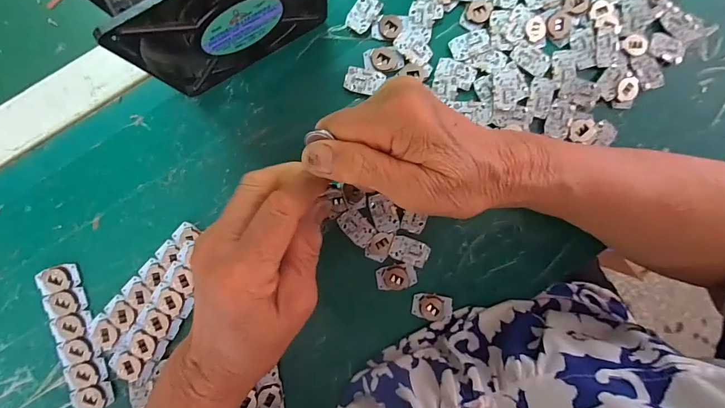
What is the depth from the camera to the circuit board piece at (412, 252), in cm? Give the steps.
Opposite edges: (390, 244), (428, 258)
Actual size across the view ≈ 3.0 cm
Size in the image = √((428 − 390)² + (258 − 244)²) = 40 px
Focal length ≈ 360 px
Distance = focal length × actual size ÷ size in the image = 360 × 3.0 ÷ 40 = 27.0 cm
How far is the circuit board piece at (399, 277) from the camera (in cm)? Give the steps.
Opposite edges: (376, 277), (417, 277)
Actual size across the view ≈ 3.1 cm
Size in the image = 417 − 376 = 41 px
Distance = focal length × actual size ÷ size in the image = 360 × 3.1 ÷ 41 = 27.2 cm
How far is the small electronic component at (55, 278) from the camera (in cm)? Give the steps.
Opposite edges: (35, 284), (80, 274)
Actual size across the view ≈ 3.4 cm
Size in the image = √((80 − 35)² + (284 − 274)²) = 46 px
Distance = focal length × actual size ÷ size in the image = 360 × 3.4 ÷ 46 = 26.6 cm
